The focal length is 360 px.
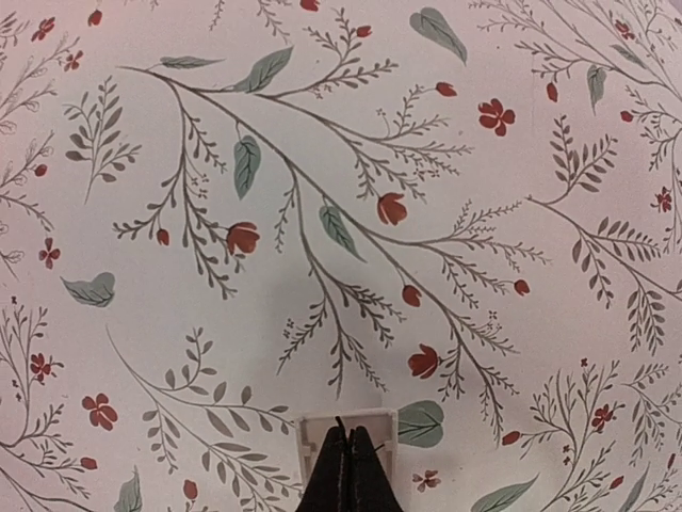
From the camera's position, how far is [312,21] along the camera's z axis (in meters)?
0.131

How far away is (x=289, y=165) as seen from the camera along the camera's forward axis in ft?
0.413

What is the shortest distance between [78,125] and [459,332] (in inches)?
7.01

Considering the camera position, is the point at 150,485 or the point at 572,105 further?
the point at 572,105

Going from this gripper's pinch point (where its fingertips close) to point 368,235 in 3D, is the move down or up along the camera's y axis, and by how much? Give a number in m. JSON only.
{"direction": "up", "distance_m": 0.059}

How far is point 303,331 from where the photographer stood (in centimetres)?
12.2

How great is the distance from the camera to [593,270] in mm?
130

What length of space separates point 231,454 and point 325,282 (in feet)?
0.244

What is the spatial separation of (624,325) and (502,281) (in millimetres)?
73

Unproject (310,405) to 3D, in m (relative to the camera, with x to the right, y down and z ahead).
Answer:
(-0.011, 0.053, 0.120)

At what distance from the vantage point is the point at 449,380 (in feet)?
0.404

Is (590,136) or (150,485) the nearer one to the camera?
(150,485)

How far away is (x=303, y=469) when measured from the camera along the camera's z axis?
0.387 feet

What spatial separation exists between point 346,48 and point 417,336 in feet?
0.375

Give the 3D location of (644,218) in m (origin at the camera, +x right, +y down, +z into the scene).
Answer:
(0.146, -0.017, 0.133)

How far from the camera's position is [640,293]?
0.130 meters

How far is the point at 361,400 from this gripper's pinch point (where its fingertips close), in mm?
28

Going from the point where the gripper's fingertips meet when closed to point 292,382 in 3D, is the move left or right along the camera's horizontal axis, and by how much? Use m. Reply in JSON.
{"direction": "left", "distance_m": 0.019}

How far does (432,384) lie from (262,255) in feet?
0.248

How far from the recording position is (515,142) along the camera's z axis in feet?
0.431

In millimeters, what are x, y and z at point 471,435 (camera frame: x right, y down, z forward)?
(50, 70, 122)

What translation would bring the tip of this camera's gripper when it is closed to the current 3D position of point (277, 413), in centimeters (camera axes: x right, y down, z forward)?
(-2.4, 0.4, 2.6)

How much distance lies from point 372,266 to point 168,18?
0.142 meters

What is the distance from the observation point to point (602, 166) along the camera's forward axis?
0.134 metres
